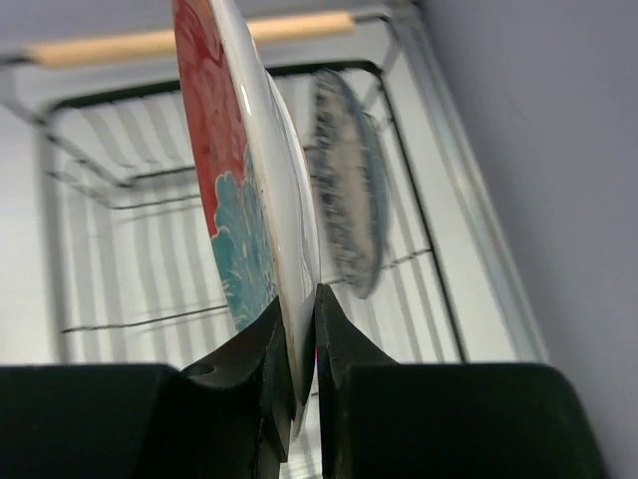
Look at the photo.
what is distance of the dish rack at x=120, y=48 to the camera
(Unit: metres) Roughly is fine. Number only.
0.30

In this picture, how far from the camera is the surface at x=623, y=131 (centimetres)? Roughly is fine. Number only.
35

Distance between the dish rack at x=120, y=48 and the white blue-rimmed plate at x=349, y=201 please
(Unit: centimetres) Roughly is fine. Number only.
23

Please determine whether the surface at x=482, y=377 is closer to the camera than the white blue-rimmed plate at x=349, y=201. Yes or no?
yes

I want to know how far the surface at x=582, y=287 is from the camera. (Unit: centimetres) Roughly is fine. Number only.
44

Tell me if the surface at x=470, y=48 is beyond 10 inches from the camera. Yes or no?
yes

